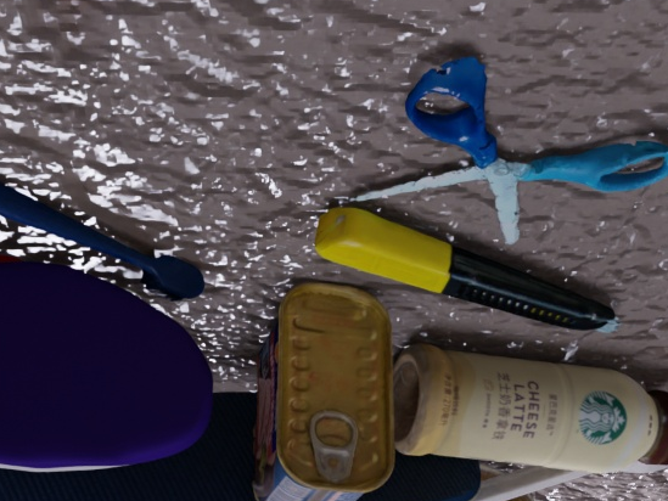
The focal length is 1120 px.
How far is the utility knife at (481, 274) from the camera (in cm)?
49.4
